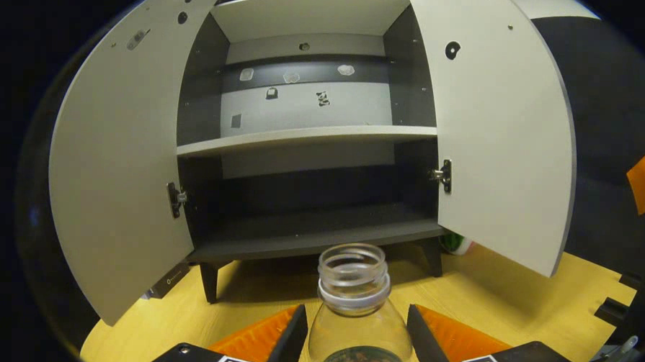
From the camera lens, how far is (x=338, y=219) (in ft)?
1.53

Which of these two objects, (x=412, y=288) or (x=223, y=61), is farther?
(x=223, y=61)

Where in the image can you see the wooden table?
(516,286)

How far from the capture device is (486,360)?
44 mm

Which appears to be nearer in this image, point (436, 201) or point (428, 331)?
point (428, 331)

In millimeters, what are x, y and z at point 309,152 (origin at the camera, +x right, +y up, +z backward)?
(-34, 82, -590)

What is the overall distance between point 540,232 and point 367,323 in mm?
220

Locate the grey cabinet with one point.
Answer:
(307, 139)

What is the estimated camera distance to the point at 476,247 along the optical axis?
473 millimetres

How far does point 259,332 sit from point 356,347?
2.13 inches

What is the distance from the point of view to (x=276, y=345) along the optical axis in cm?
8.5

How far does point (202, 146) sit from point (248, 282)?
327mm

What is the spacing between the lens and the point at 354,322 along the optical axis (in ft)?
0.31

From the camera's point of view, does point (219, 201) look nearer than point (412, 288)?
No

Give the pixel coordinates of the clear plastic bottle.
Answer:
(361,333)

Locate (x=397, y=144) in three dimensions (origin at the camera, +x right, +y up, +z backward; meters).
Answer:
(0.189, 0.112, -0.566)

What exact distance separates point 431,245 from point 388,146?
1.083 ft

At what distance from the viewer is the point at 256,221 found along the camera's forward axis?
0.50 meters

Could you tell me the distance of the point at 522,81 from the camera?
163 mm

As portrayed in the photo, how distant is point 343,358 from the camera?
9.0 cm
